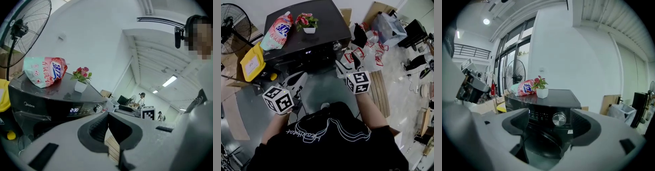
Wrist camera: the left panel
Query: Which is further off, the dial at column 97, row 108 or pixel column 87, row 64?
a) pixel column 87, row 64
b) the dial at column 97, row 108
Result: a
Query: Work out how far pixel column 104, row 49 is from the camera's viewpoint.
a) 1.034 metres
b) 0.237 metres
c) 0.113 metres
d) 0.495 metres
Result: a
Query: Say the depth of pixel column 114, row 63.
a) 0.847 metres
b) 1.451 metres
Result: b
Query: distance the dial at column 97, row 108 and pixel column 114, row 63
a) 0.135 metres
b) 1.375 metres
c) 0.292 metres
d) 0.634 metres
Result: b
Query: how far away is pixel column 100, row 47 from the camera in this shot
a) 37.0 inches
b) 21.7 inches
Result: a
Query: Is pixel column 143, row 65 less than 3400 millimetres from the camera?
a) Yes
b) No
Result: a
